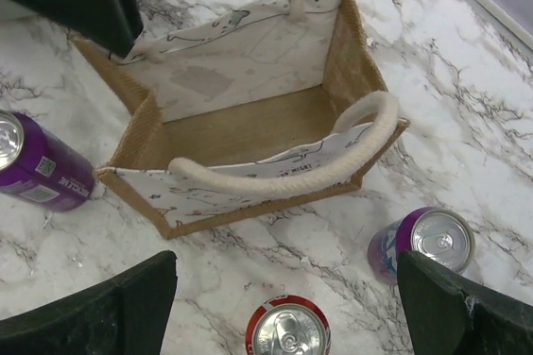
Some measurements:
The purple can located at 44,174 lies roughly 26.3 cm from the fingertips.
With respect to the gripper tips, the lateral displacement of the coarse-woven canvas bag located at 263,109 is 3.5 cm to the left.
Distance from the claw tips to the red aluminium beverage can located at 288,339 is estimated at 14.0 cm.
In the gripper's forward direction, the gap from the tips to the coarse-woven canvas bag measures 27.3 cm.
